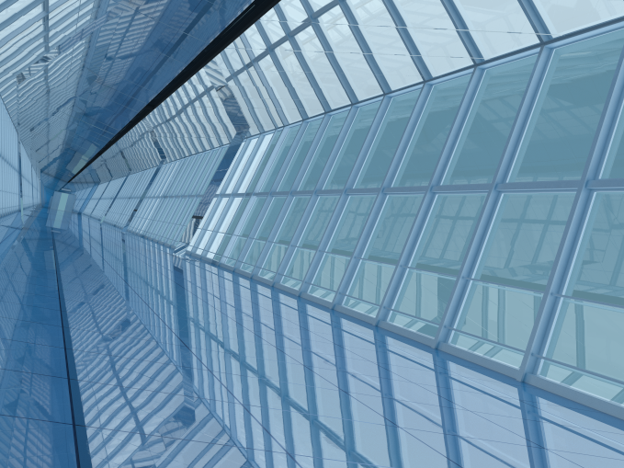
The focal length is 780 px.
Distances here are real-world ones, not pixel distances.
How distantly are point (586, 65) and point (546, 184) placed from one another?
3740cm

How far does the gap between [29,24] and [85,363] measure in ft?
37.7

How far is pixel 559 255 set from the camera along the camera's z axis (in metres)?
9.56

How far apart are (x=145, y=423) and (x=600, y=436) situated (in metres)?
3.94

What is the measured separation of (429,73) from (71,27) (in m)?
6.71

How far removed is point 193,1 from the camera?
9.70 m

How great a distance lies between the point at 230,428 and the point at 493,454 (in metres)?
1.65

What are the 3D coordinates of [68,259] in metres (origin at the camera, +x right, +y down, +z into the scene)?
(-4.29, 0.44, 14.33)

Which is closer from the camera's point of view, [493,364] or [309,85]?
[493,364]

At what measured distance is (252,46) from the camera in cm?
1150

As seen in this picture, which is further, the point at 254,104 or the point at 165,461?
the point at 254,104

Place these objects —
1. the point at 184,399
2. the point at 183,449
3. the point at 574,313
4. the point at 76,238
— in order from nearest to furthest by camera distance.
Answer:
the point at 183,449 < the point at 184,399 < the point at 76,238 < the point at 574,313

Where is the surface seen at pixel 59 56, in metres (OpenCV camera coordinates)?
(-5.73, -3.83, 17.13)

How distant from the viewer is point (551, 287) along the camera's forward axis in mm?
9486

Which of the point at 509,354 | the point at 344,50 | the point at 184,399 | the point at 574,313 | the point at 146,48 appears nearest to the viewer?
the point at 184,399

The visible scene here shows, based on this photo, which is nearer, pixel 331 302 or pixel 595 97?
pixel 331 302

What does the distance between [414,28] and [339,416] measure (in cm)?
644

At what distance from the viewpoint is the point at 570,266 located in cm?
953

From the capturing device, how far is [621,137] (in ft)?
147

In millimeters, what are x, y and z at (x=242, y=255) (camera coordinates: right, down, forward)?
(-1940, 527, 22755)

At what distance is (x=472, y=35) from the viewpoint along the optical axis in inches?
433

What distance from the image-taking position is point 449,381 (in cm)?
818

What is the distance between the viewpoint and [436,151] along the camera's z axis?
37.5m
